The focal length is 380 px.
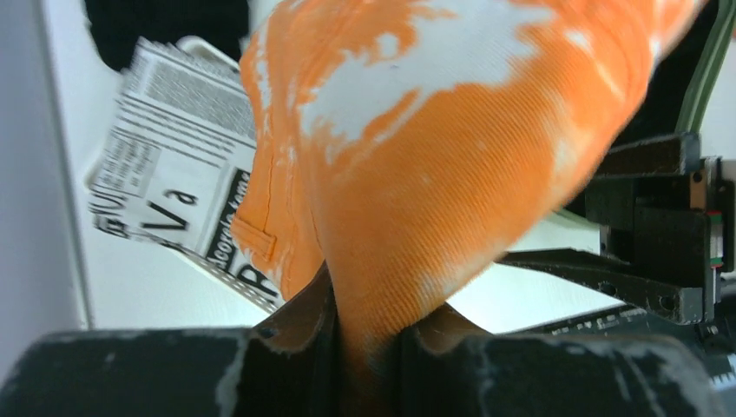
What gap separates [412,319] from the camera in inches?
3.19

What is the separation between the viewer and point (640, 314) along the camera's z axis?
51.3cm

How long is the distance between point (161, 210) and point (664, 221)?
0.429m

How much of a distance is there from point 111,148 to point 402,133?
38.8 cm

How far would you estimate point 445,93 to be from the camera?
0.090 m

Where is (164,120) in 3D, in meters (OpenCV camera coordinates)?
(-0.214, -0.091, 0.380)

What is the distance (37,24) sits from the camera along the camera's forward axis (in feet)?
1.691

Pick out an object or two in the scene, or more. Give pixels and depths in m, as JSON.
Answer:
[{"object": "printed paper", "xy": [165, 187], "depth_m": 0.392}, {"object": "orange-and-white cloth", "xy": [451, 156], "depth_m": 0.086}]

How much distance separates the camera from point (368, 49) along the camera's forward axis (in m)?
0.100

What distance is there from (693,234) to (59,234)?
0.669 meters

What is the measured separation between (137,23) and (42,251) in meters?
0.316

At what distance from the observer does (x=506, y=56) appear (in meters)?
0.090

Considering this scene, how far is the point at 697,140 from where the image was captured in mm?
191

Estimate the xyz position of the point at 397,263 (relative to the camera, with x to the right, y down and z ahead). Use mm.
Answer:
(5, 12, 84)

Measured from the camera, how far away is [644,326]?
1.678ft

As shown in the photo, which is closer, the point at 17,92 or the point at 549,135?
the point at 549,135

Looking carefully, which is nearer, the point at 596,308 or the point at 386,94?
the point at 386,94

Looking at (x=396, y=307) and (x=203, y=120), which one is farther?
(x=203, y=120)
